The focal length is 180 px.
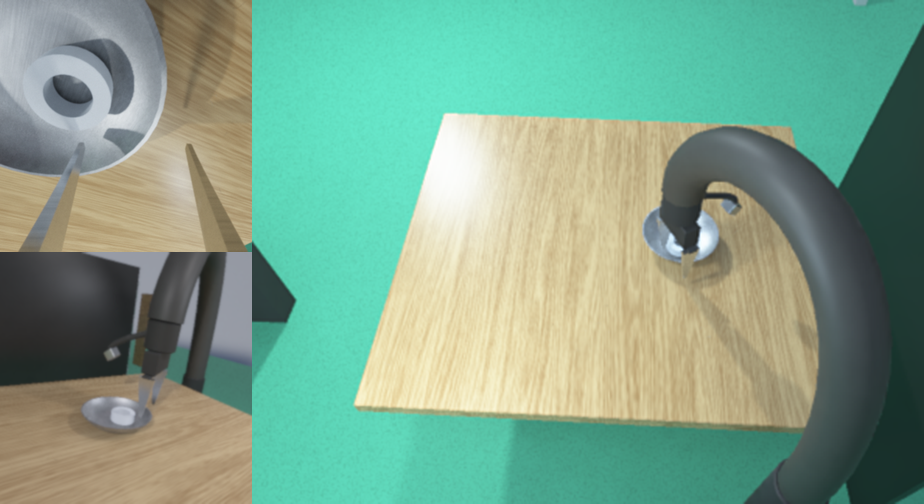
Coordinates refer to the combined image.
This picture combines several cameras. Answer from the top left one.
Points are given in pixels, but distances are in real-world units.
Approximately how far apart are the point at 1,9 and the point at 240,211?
0.344 metres

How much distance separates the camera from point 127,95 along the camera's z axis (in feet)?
0.450

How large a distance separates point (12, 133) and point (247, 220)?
34.0 centimetres

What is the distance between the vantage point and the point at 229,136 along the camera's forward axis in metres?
0.174

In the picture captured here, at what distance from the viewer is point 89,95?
14.6cm

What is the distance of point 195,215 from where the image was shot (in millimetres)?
269

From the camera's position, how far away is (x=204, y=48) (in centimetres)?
12.6

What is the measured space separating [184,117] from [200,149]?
1.83 inches

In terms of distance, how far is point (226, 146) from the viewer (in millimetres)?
182

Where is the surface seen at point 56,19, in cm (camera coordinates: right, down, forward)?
(-4.2, -6.5, 11.5)

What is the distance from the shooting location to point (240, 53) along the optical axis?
0.416ft

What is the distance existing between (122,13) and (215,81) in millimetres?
87

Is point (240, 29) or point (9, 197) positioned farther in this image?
point (9, 197)

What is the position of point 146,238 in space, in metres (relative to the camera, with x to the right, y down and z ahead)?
(0.036, 0.193, 0.316)

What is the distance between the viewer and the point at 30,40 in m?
0.123

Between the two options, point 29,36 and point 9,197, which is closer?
point 29,36
